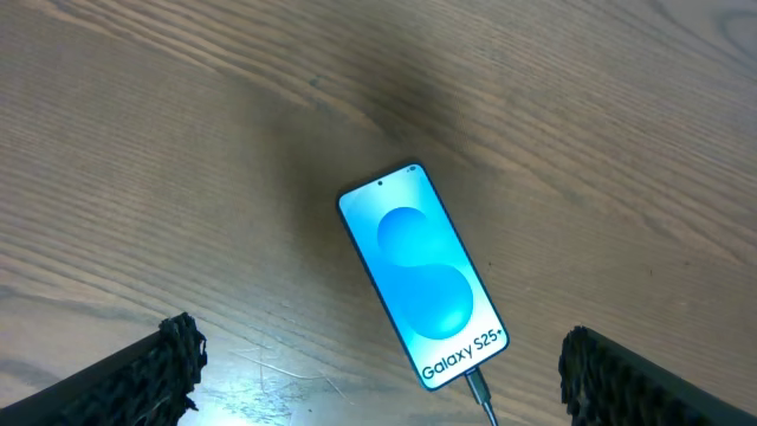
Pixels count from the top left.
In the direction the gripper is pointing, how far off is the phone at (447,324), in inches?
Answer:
about 5.7 inches
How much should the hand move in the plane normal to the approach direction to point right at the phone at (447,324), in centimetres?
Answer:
4.9 centimetres right / 12.4 centimetres down
